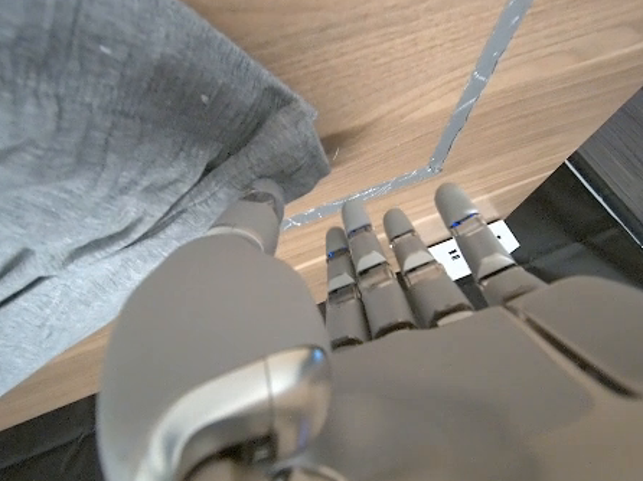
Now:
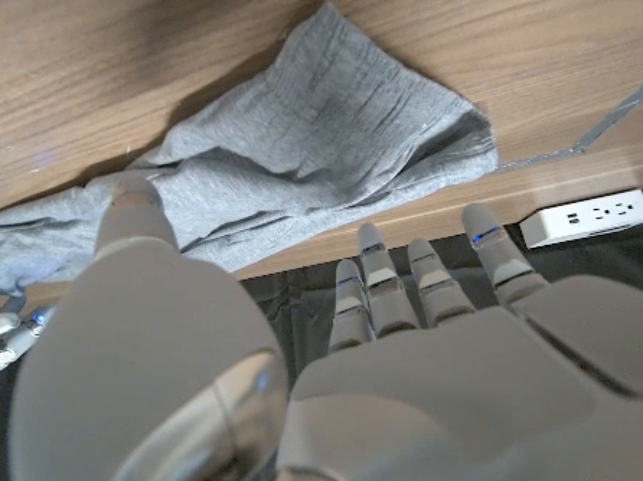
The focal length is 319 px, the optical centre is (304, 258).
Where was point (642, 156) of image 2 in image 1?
[492, 180]
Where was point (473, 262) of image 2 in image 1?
hidden
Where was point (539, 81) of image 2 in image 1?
[357, 49]
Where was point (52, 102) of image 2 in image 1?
out of view
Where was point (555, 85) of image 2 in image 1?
[379, 60]
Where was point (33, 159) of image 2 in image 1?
out of view
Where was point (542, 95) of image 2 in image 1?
[370, 77]
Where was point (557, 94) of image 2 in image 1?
[386, 77]
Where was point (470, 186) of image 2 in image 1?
[338, 223]
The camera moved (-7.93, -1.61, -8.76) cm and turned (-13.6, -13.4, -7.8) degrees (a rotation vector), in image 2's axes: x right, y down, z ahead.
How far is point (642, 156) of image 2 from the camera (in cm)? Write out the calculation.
Match in image 1: (492, 180)
Lens distortion: small, but non-square pixels can throw off triangulation
Estimated depth ≈ 36.5 cm
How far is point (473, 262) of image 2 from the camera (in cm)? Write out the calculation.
Match in image 1: hidden, so can't triangulate
Estimated depth ≈ 57.2 cm
